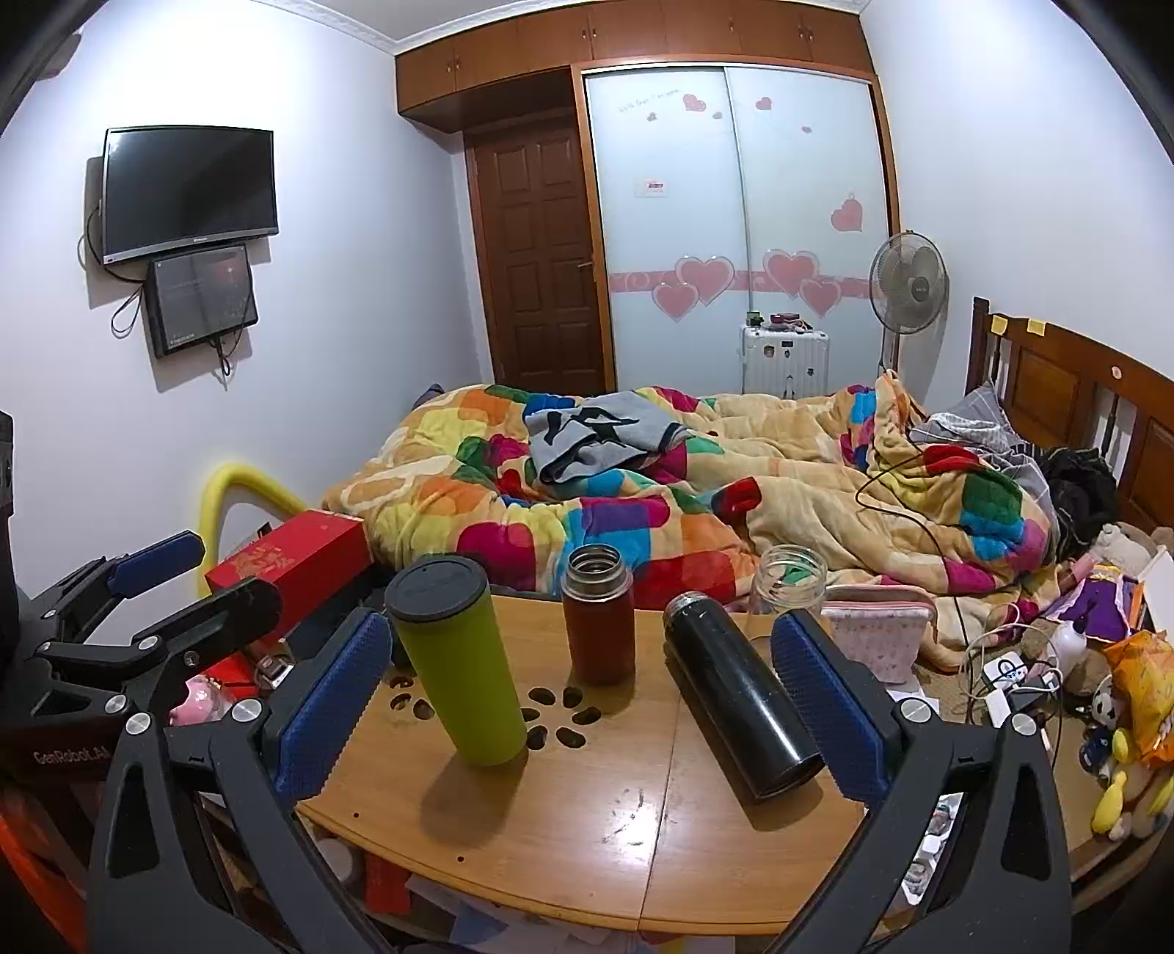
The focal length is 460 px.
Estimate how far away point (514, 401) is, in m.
1.279
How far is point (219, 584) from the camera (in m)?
0.538
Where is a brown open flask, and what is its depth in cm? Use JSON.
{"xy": [599, 624], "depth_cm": 36.3}
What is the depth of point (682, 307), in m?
2.106
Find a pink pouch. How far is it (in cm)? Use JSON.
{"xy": [877, 638], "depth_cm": 48.9}
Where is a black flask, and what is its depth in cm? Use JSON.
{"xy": [742, 696], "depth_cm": 30.5}
